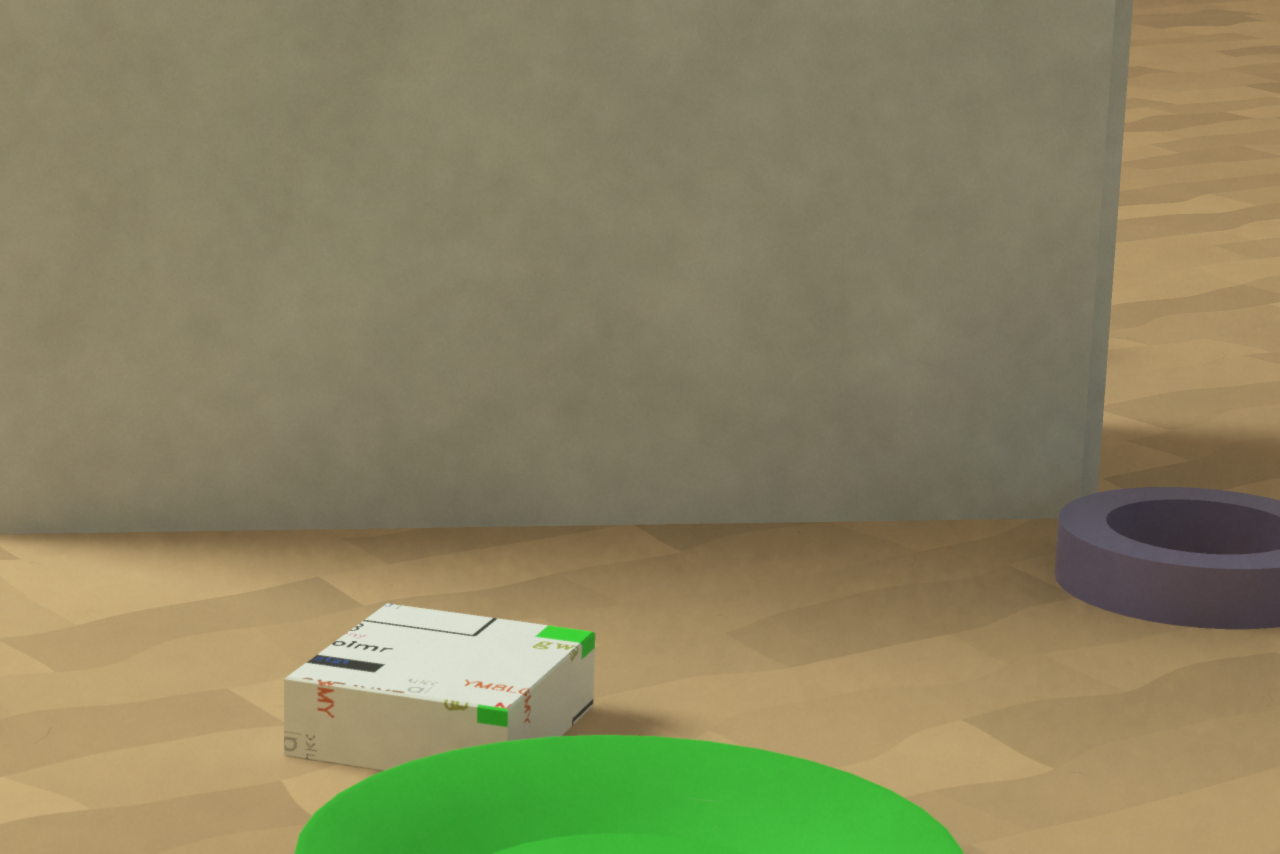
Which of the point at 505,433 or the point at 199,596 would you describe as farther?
the point at 505,433

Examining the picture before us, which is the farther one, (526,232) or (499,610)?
(526,232)

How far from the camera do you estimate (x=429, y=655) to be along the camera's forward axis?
103.6 cm

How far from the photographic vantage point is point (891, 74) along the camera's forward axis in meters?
1.26

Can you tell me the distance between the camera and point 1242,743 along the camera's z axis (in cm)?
106.0

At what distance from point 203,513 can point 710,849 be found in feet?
1.26

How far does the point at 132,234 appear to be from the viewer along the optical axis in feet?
4.02

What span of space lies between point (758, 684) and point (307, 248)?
10.81 inches

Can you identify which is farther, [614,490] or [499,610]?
[614,490]

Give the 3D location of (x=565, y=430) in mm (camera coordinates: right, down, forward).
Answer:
(-31, 1, 1274)

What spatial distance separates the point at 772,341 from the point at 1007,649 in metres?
0.19

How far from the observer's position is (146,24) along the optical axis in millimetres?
1205

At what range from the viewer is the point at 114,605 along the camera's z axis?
1.17 meters

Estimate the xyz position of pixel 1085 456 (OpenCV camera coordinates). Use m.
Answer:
(0.189, 0.013, 1.317)

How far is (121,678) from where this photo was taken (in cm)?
108.7

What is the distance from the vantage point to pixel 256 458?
1.26 m

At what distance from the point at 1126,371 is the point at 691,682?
54.5 centimetres

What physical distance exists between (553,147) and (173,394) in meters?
0.18

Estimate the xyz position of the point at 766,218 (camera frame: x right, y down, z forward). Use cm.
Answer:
(5.2, -8.5, 126.5)

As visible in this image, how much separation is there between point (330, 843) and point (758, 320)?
430 mm

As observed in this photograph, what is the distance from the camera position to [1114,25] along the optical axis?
127.0 centimetres
